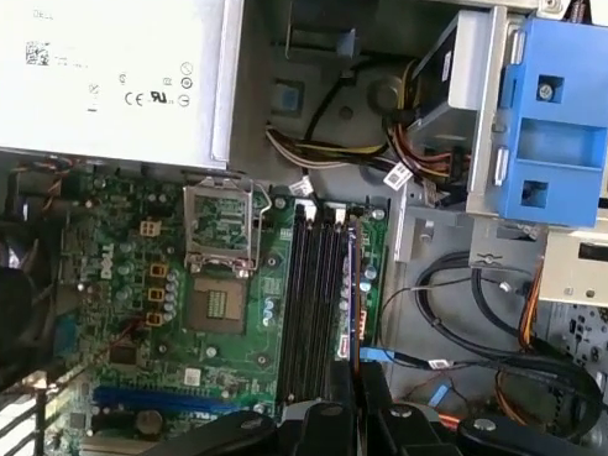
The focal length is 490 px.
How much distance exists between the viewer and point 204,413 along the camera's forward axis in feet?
1.218

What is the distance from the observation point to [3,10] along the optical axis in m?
0.214

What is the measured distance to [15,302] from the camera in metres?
0.276

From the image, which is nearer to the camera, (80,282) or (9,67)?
(9,67)

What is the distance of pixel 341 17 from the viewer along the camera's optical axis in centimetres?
21.0

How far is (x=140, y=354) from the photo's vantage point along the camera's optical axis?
37.0 cm

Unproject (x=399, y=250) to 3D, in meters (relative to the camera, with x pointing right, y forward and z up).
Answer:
(0.071, 0.362, -0.017)

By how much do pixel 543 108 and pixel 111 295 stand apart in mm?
312

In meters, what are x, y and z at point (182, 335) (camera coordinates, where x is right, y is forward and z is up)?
(-0.091, 0.368, -0.081)

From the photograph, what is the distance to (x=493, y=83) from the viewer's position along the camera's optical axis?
204 millimetres

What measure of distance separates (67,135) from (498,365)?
0.994 feet

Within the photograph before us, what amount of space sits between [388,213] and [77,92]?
224 millimetres

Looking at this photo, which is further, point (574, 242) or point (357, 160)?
point (357, 160)

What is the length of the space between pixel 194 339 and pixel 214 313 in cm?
2.6

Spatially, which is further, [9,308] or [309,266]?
[309,266]

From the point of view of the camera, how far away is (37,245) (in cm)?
29.1

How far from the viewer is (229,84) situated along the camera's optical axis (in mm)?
213

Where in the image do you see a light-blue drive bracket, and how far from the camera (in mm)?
[549,115], 198 mm
